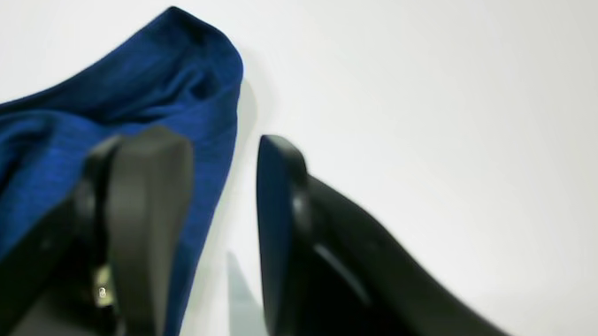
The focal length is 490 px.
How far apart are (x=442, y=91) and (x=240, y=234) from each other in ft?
0.361

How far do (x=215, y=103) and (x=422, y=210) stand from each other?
0.097 meters

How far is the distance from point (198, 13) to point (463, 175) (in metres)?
0.147

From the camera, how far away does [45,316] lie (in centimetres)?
6.5

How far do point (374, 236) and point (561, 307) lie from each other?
0.152 metres

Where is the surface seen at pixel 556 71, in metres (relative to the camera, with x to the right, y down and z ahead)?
(0.110, -0.041, 0.229)

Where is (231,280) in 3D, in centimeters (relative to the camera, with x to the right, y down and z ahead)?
(-3.0, 4.9, 20.4)

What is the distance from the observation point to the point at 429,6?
0.791 feet

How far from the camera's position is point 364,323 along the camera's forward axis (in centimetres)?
7.2

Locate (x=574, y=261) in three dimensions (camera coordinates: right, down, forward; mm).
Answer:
(107, 37, 205)

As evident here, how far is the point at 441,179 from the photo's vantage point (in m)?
0.216

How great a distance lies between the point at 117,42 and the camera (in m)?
0.241

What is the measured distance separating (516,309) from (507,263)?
0.018m

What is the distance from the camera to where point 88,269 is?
8.0 centimetres

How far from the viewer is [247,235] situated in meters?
0.210

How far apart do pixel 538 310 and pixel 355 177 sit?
88mm

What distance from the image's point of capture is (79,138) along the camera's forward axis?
0.188 metres

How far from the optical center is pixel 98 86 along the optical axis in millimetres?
194
